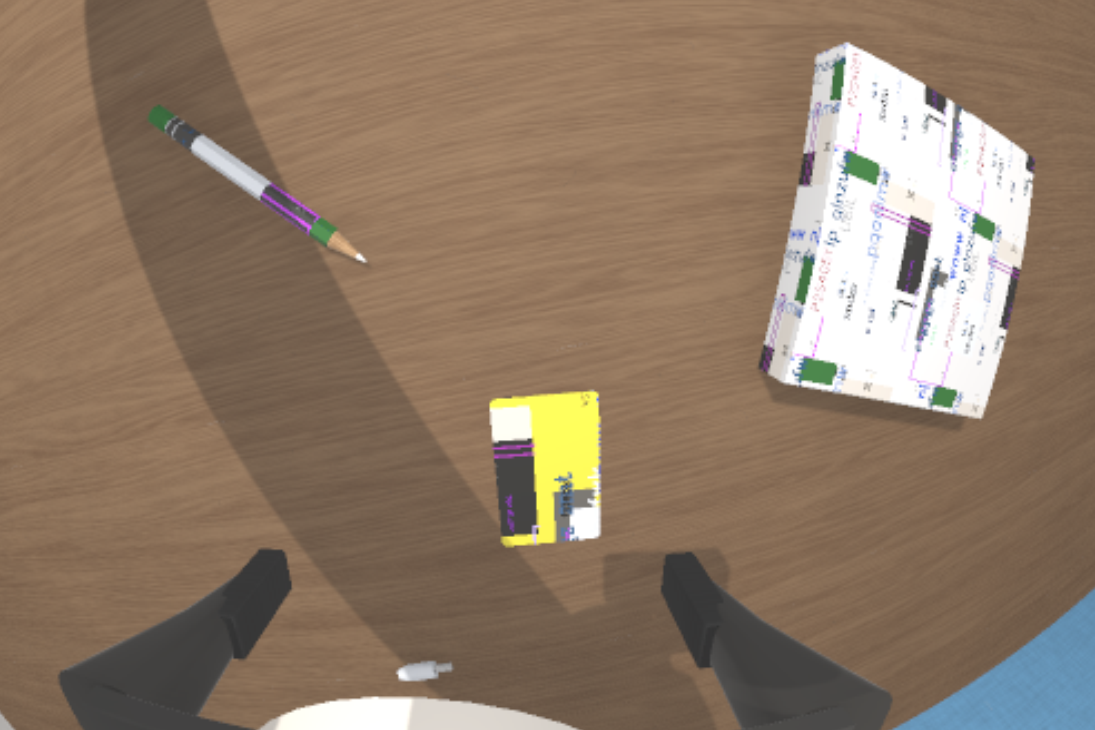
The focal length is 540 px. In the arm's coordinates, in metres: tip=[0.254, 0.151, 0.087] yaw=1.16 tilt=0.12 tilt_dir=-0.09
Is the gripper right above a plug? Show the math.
Plug: pixel (423, 671)
Where the gripper would land: (478, 403)
Offset right in the image: about -0.042 m
Offset up in the image: about -0.175 m
Image right, in the arm's axes = (cos(yaw), sin(yaw)) = (cos(1.16), sin(1.16)) = (0.399, 0.917)
Image up, in the arm's axes = (-sin(yaw), cos(yaw)) = (-0.917, 0.399)
Move = offset right * image right + offset up * image up = -0.042 * (0.399, 0.917) + (-0.175) * (-0.917, 0.399) = (0.144, -0.108) m
Goal = tip + move = (0.254, 0.151) + (0.144, -0.108) = (0.398, 0.043) m
Length of the move = sqrt(0.144^2 + (-0.108)^2) = 0.180 m
Lined up (within 0.02 m)? 0.180 >= 0.02, so no
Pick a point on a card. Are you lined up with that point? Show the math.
Card: pixel (548, 468)
Where the gripper would land: (478, 403)
Offset right in the image: about 0.035 m
Offset up in the image: about -0.036 m
Image right, in the arm's axes = (cos(yaw), sin(yaw)) = (cos(1.16), sin(1.16)) = (0.399, 0.917)
Image up, in the arm's axes = (-sin(yaw), cos(yaw)) = (-0.917, 0.399)
Move = offset right * image right + offset up * image up = 0.035 * (0.399, 0.917) + (-0.036) * (-0.917, 0.399) = (0.047, 0.018) m
Goal = tip + move = (0.254, 0.151) + (0.047, 0.018) = (0.301, 0.169) m
Length of the move = sqrt(0.047^2 + 0.018^2) = 0.050 m
Lined up (within 0.02 m)? 0.050 >= 0.02, so no
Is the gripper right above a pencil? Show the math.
Pencil: pixel (252, 181)
Where the gripper would land: (478, 403)
Offset right in the image: about -0.105 m
Offset up in the image: about 0.110 m
Image right, in the arm's axes = (cos(yaw), sin(yaw)) = (cos(1.16), sin(1.16)) = (0.399, 0.917)
Image up, in the arm's axes = (-sin(yaw), cos(yaw)) = (-0.917, 0.399)
Move = offset right * image right + offset up * image up = -0.105 * (0.399, 0.917) + 0.110 * (-0.917, 0.399) = (-0.143, -0.052) m
Goal = tip + move = (0.254, 0.151) + (-0.143, -0.052) = (0.111, 0.099) m
Length of the move = sqrt((-0.143)^2 + (-0.052)^2) = 0.152 m
Lined up (within 0.02 m)? 0.152 >= 0.02, so no
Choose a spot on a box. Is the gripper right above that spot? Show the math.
Box: pixel (898, 243)
Where the gripper would land: (478, 403)
Offset right in the image: about 0.210 m
Offset up in the image: about 0.088 m
Image right, in the arm's axes = (cos(yaw), sin(yaw)) = (cos(1.16), sin(1.16)) = (0.399, 0.917)
Image up, in the arm's axes = (-sin(yaw), cos(yaw)) = (-0.917, 0.399)
Move = offset right * image right + offset up * image up = 0.210 * (0.399, 0.917) + 0.088 * (-0.917, 0.399) = (0.003, 0.228) m
Goal = tip + move = (0.254, 0.151) + (0.003, 0.228) = (0.257, 0.379) m
Length of the move = sqrt(0.003^2 + 0.228^2) = 0.228 m
Lined up (within 0.02 m)? 0.228 >= 0.02, so no
